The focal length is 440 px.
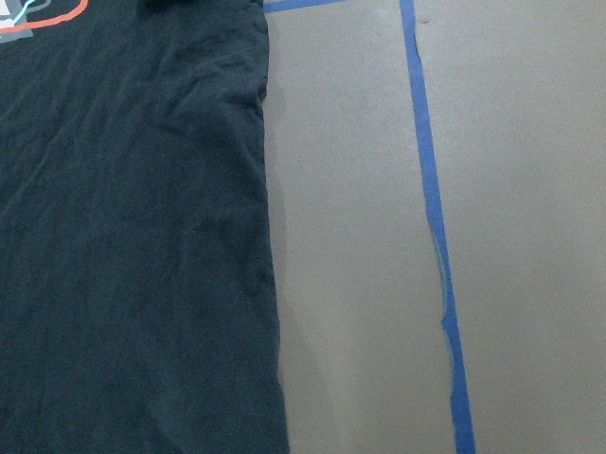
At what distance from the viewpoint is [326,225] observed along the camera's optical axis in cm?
28.4

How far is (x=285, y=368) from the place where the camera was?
25.9cm

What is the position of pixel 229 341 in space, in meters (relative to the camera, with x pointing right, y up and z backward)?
(-0.044, -0.069, -0.261)

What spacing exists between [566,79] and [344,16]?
0.164 meters

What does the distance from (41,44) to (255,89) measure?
0.207m

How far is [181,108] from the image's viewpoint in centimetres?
32.7

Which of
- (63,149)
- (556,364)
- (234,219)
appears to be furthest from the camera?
(63,149)

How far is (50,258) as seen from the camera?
30.6 centimetres

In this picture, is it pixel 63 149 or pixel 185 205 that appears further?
pixel 63 149

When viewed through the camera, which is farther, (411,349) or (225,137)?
(225,137)

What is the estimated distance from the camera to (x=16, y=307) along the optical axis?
11.74 inches

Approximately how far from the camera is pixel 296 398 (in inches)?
9.95

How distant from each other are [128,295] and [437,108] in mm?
242

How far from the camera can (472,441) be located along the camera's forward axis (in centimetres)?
23.1

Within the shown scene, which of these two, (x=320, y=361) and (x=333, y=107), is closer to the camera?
(x=320, y=361)

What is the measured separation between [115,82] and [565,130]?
1.080 feet

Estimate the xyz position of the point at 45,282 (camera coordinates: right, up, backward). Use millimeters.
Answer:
(-178, -39, -301)

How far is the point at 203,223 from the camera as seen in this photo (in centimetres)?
29.3

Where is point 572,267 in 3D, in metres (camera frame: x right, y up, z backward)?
(0.154, -0.024, -0.251)

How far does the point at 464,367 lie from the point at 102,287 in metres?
0.232

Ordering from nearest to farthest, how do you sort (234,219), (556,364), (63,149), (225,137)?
(556,364), (234,219), (225,137), (63,149)

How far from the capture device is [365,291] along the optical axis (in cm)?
26.6

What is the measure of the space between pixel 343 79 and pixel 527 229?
16.1cm
